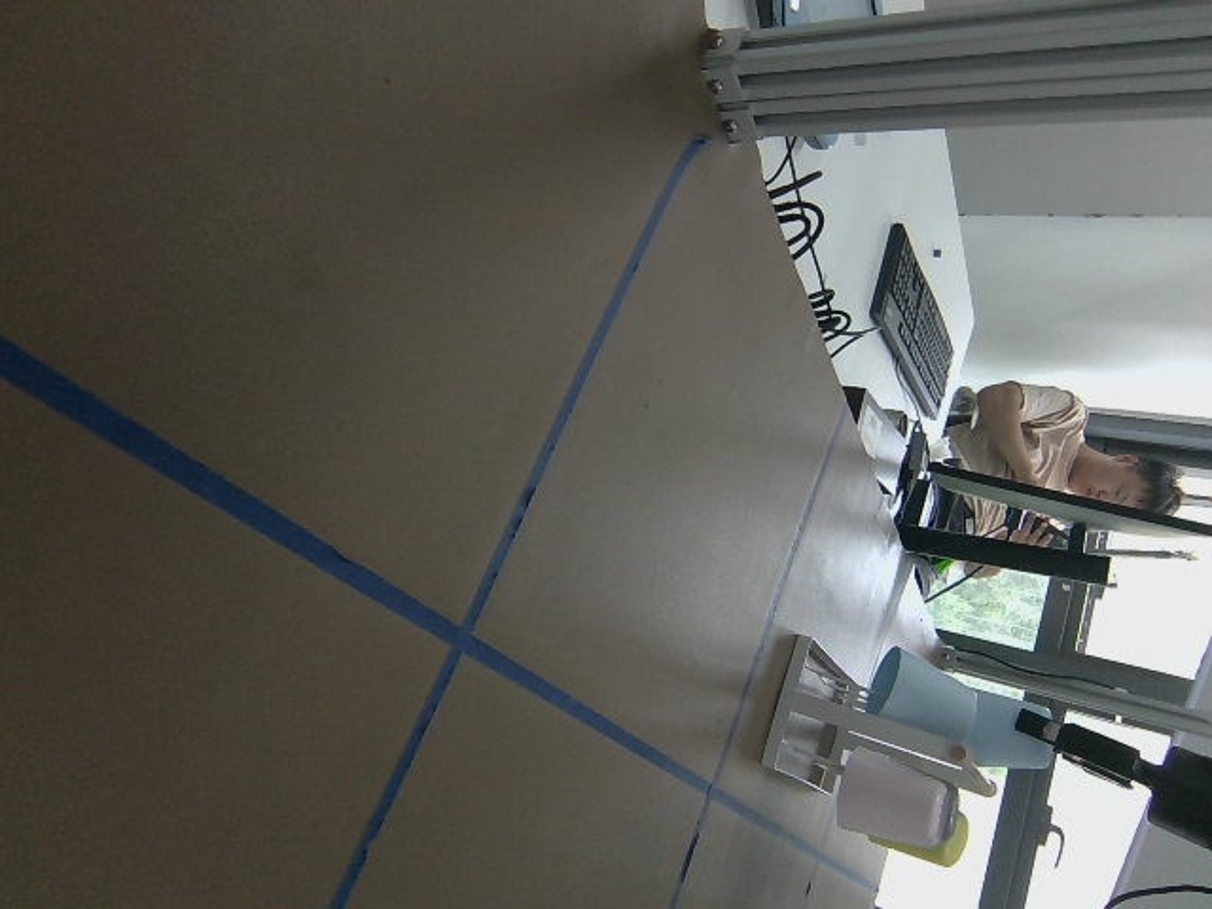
the light blue cup at pixel [911, 692] width estimate: 0.058 m
the light blue cup at pixel [911, 692] depth from viewpoint: 0.813 m
